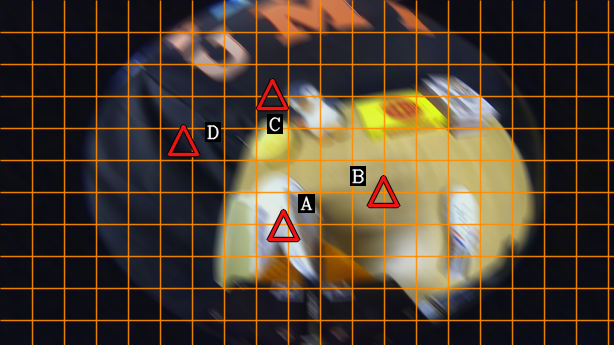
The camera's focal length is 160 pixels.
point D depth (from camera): 680 mm
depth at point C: 640 mm
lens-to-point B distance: 354 mm
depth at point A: 121 mm
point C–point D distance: 610 mm
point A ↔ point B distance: 304 mm
